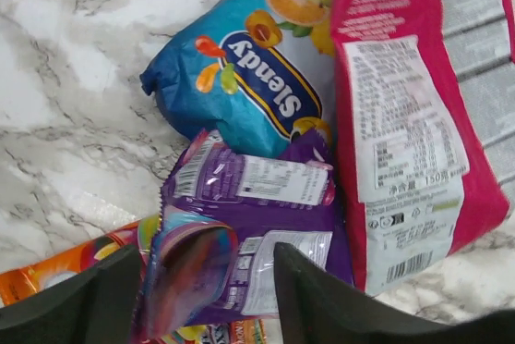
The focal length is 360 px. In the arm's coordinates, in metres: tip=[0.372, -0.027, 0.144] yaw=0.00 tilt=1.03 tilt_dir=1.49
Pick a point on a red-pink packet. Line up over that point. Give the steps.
Red-pink packet: pixel (404, 137)
Where the gripper would land: (198, 252)
Error right in the picture ~ 0.116 m
Error up in the picture ~ 0.065 m
Picture right, in the arm's axes = (cos(yaw), sin(yaw)) = (cos(0.00), sin(0.00)) = (1.000, 0.000)
Picture up, in the arm's axes = (-sin(yaw), cos(yaw)) = (0.000, 1.000)
Move = error right * picture right + error up * picture up = 0.116 * (1.000, 0.000) + 0.065 * (0.000, 1.000) = (0.116, 0.065) m
Target = tip + move = (0.372, -0.027) + (0.116, 0.065) = (0.488, 0.038) m
Distance to move = sqrt(0.116**2 + 0.065**2) = 0.133 m
Lined up to begin with (within 0.02 m)? 0.133 >= 0.02, so no
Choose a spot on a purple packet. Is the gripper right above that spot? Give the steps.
Purple packet: pixel (257, 220)
Where the gripper would land: (198, 252)
Error right in the picture ~ 0.032 m
Error up in the picture ~ 0.018 m
Picture right, in the arm's axes = (cos(yaw), sin(yaw)) = (cos(0.00), sin(0.00)) = (1.000, 0.000)
Picture up, in the arm's axes = (-sin(yaw), cos(yaw)) = (0.000, 1.000)
Move = error right * picture right + error up * picture up = 0.032 * (1.000, 0.000) + 0.018 * (0.000, 1.000) = (0.032, 0.018) m
Target = tip + move = (0.372, -0.027) + (0.032, 0.018) = (0.404, -0.009) m
Distance to move = sqrt(0.032**2 + 0.018**2) = 0.037 m
Lined up (within 0.02 m)? 0.037 >= 0.02, so no
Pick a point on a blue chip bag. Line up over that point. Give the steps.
Blue chip bag: pixel (247, 62)
Where the gripper would land: (198, 252)
Error right in the picture ~ 0.033 m
Error up in the picture ~ 0.124 m
Picture right, in the arm's axes = (cos(yaw), sin(yaw)) = (cos(0.00), sin(0.00)) = (1.000, 0.000)
Picture up, in the arm's axes = (-sin(yaw), cos(yaw)) = (0.000, 1.000)
Move = error right * picture right + error up * picture up = 0.033 * (1.000, 0.000) + 0.124 * (0.000, 1.000) = (0.033, 0.124) m
Target = tip + move = (0.372, -0.027) + (0.033, 0.124) = (0.405, 0.097) m
Distance to move = sqrt(0.033**2 + 0.124**2) = 0.128 m
Lined up to begin with (within 0.02 m)? 0.128 >= 0.02, so no
